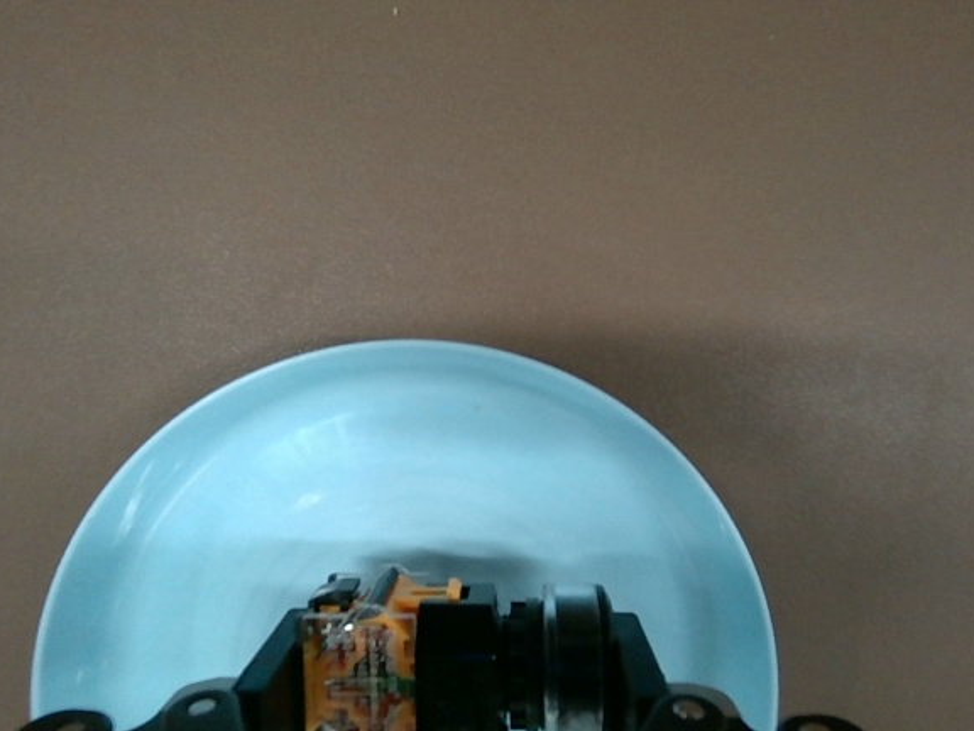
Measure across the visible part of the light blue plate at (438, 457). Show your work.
Physical span: about 16.0 cm
Opposite edges: (77, 533), (740, 537)
Apparent span = sqrt((740 - 77)^2 + (537 - 533)^2) = 663 px
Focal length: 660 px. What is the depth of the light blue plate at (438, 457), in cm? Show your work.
Depth = focal length * physical span / apparent span = 660 * 16.0 / 663 = 15.9 cm
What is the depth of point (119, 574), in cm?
16.1
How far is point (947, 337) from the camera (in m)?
0.178
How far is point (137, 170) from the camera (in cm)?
16.4
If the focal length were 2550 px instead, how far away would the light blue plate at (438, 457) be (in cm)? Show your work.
Depth = focal length * physical span / apparent span = 2550 * 16.0 / 663 = 61.5 cm
